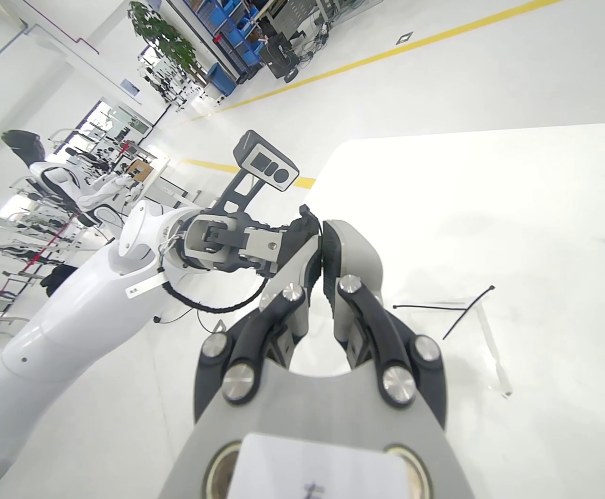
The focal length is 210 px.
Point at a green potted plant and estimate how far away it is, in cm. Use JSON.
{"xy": [156, 31], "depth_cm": 389.4}
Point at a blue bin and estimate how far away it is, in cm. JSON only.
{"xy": [217, 77], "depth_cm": 452.7}
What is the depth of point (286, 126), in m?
2.539
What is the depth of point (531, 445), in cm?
20.5
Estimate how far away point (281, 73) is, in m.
3.325
